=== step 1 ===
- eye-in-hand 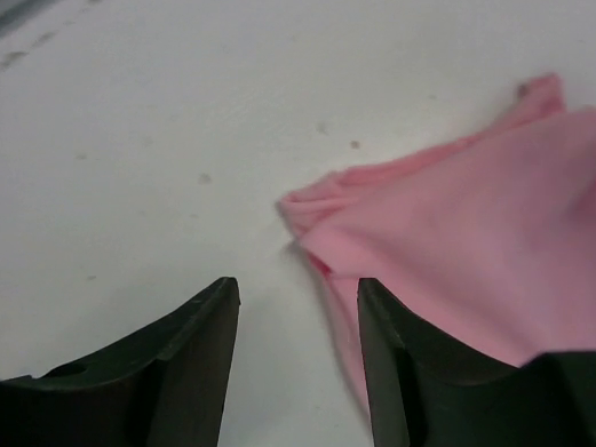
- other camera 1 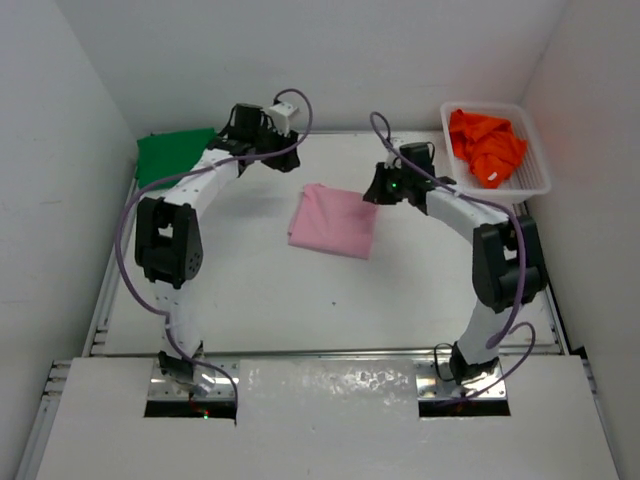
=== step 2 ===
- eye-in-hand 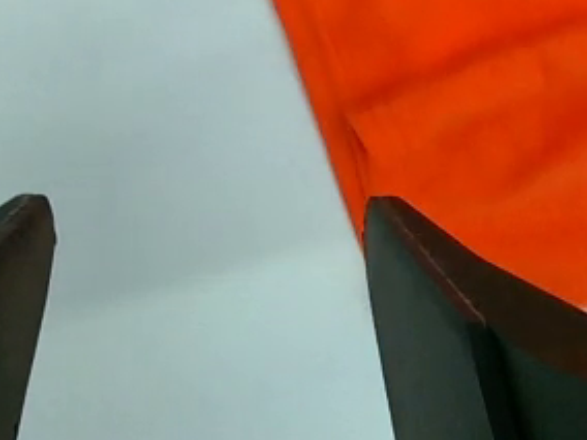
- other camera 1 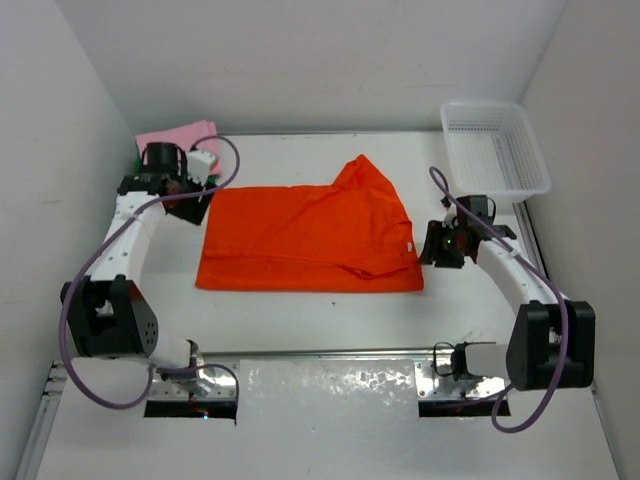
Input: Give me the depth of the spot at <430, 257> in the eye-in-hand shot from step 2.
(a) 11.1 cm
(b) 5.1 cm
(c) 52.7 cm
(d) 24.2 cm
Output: a
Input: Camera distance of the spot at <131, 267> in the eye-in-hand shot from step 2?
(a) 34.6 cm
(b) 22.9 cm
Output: a
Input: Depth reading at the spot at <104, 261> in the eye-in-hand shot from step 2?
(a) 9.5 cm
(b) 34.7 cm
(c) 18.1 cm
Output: b
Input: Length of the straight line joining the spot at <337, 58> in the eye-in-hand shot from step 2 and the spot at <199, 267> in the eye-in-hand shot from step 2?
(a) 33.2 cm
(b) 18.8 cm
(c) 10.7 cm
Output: c
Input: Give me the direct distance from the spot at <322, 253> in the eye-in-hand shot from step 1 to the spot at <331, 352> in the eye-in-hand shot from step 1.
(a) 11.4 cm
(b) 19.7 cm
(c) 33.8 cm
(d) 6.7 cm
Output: d
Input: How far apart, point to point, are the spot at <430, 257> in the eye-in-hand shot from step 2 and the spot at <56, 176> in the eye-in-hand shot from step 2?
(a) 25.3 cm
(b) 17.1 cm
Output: a
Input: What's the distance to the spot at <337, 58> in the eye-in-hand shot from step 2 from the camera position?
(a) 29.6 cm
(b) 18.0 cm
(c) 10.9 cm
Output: a
